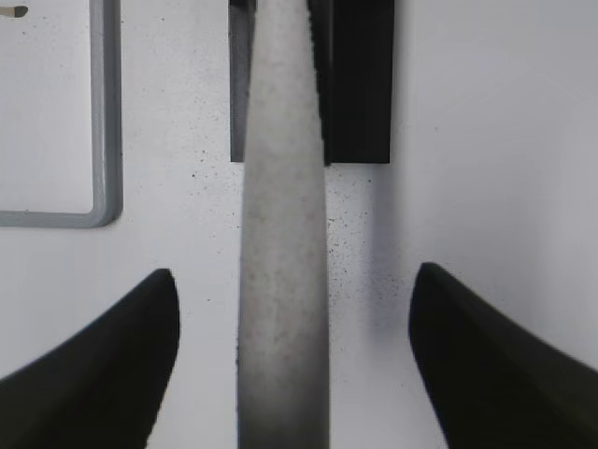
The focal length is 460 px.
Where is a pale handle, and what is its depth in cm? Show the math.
Location: (281, 281)
Endpoints: (242, 224), (325, 224)
Span in the image = 325 - 242 = 83 px
Real span ≈ 1.7 cm
Depth = focal length * real span / span in the image = 460 * 1.7 / 83 = 9.4 cm
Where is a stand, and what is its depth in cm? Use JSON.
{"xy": [360, 83], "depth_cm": 21.6}
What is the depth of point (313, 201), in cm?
9.4
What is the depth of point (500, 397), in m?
0.080
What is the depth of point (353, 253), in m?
0.230
